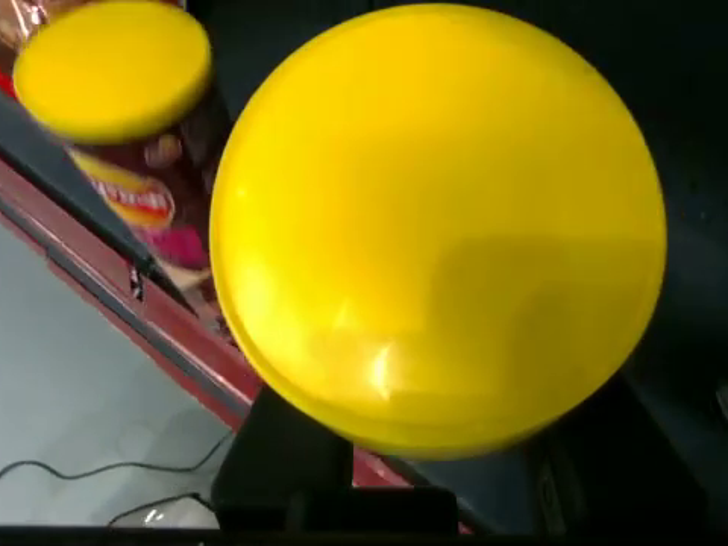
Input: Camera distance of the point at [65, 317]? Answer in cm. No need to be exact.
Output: 140 cm
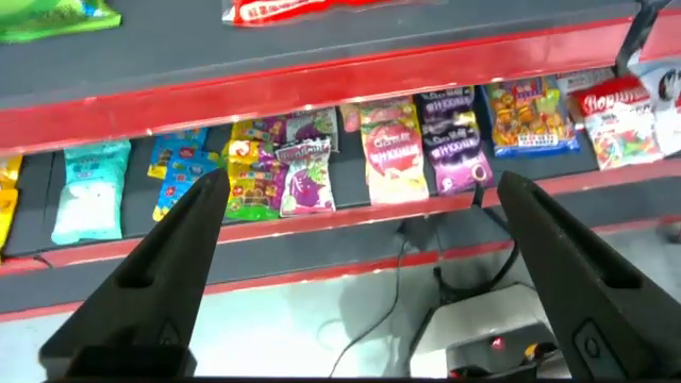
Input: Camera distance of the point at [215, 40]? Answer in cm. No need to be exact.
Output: 30 cm
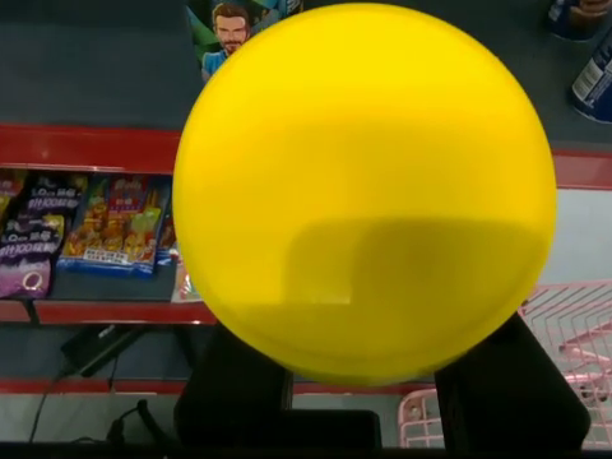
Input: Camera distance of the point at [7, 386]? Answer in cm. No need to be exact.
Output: 108 cm
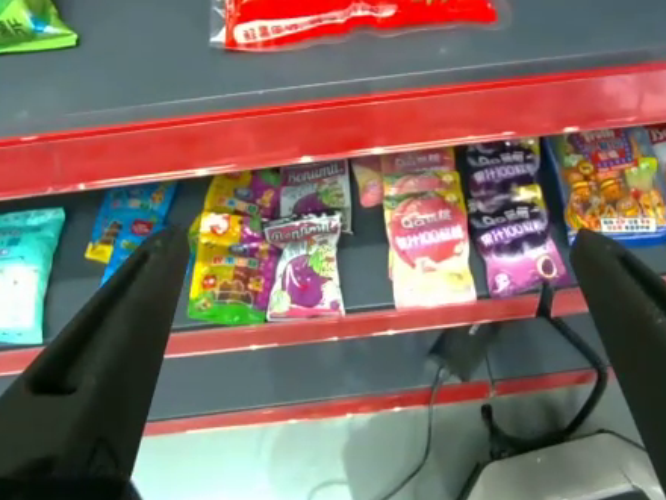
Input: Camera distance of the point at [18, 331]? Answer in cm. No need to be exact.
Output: 74 cm
